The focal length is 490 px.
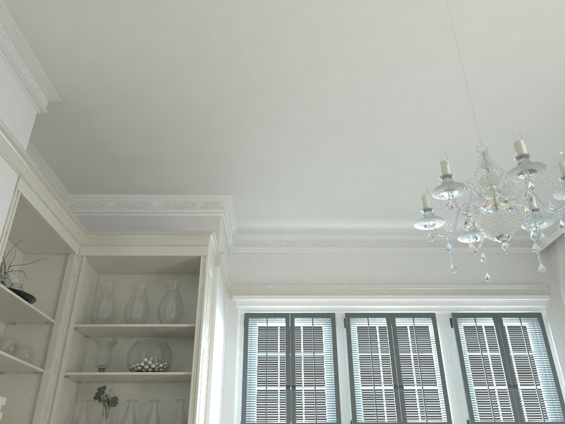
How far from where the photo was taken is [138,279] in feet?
13.0

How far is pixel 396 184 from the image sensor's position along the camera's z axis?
413 cm

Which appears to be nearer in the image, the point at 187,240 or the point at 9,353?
the point at 9,353

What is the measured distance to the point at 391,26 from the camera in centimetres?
266

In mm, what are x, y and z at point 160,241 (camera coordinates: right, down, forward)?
(-923, 223, 3696)

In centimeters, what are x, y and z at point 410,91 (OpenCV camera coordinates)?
(82, -77, 313)

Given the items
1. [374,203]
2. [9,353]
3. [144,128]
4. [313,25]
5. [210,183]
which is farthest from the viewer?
[374,203]

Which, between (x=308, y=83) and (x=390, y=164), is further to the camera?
(x=390, y=164)

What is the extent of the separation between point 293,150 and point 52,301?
80.2 inches

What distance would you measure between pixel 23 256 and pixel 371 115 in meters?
2.70

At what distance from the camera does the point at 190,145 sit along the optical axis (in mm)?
3625

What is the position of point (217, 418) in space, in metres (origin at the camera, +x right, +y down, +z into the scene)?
(-0.53, 1.66, 3.94)

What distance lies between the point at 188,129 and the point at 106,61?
75 centimetres

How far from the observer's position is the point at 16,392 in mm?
3157

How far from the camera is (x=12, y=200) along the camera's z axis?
8.98 ft

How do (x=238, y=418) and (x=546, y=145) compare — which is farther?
(x=238, y=418)

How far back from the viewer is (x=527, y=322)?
4708 mm

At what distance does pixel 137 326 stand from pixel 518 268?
12.2 ft

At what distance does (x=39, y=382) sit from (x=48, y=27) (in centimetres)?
220

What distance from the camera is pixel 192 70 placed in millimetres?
2953

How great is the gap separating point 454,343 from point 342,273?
48.4 inches

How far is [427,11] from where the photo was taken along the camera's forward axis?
8.47ft

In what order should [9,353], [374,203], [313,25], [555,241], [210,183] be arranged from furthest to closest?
[555,241] > [374,203] > [210,183] > [9,353] > [313,25]
